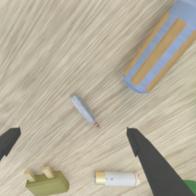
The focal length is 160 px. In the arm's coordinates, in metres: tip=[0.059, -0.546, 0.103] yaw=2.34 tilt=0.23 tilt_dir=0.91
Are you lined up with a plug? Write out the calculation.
Plug: at (84, 109)
Where the gripper would land: (74, 113)
Error right in the picture ≈ 0.008 m
Error up in the picture ≈ 0.011 m
Picture right, in the arm's axes = (cos(yaw), sin(yaw)) = (cos(2.34), sin(2.34)) = (-0.696, 0.718)
Picture up, in the arm's axes = (-sin(yaw), cos(yaw)) = (-0.718, -0.696)
Move = error right × picture right + error up × picture up = 0.008 × (-0.696, 0.718) + 0.011 × (-0.718, -0.696) = (-0.013, -0.002) m
Goal = tip + move = (0.059, -0.546) + (-0.013, -0.002) = (0.046, -0.548) m
Distance to move = √((-0.013)² + (-0.002)²) = 0.013 m
Lined up (within 0.02 m)? 0.013 < 0.02, so yes
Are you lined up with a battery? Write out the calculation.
Battery: at (116, 178)
Where the gripper would land: (74, 113)
Error right in the picture ≈ 0.043 m
Error up in the picture ≈ -0.085 m
Picture right, in the arm's axes = (cos(yaw), sin(yaw)) = (cos(2.34), sin(2.34)) = (-0.696, 0.718)
Picture up, in the arm's axes = (-sin(yaw), cos(yaw)) = (-0.718, -0.696)
Move = error right × picture right + error up × picture up = 0.043 × (-0.696, 0.718) + (-0.085) × (-0.718, -0.696) = (0.031, 0.090) m
Goal = tip + move = (0.059, -0.546) + (0.031, 0.090) = (0.090, -0.456) m
Distance to move = √(0.031² + 0.090²) = 0.095 m
Lined up (within 0.02 m)? 0.095 ≥ 0.02, so no
